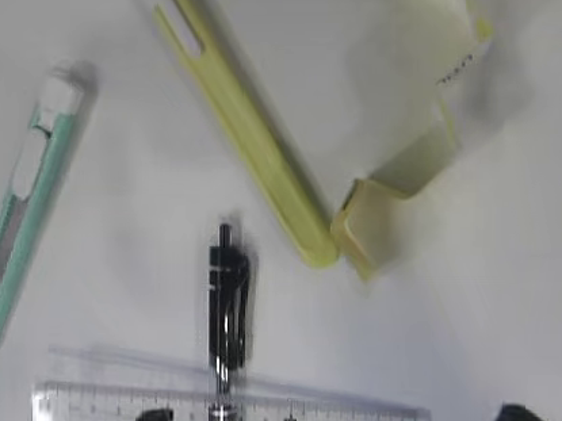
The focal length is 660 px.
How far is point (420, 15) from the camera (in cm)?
24.5
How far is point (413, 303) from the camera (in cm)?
26.0
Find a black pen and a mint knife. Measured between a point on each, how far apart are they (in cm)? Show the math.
Black pen: at (224, 395), depth: about 27.2 cm
Mint knife: at (16, 247), depth: about 28.6 cm
Gap in the image plane: about 10.9 cm
Depth gap = 28.6 - 27.2 = 1.4 cm
Total distance = sqrt(gap in the image plane^2 + depth gap^2) = sqrt(10.9^2 + 1.4^2) = 11.0 cm
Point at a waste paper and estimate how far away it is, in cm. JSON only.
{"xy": [419, 110], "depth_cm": 25.0}
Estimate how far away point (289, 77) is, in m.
0.26
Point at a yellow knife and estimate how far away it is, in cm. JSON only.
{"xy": [252, 130], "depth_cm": 25.4}
